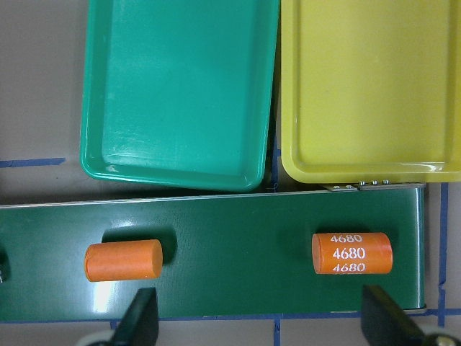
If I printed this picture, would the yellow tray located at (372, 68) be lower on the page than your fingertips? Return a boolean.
false
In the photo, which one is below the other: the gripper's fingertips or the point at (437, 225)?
the gripper's fingertips
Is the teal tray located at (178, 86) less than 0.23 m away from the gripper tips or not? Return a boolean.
false
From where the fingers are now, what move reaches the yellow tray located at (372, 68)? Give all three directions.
right by 0.178 m, then up by 0.167 m, then forward by 0.317 m
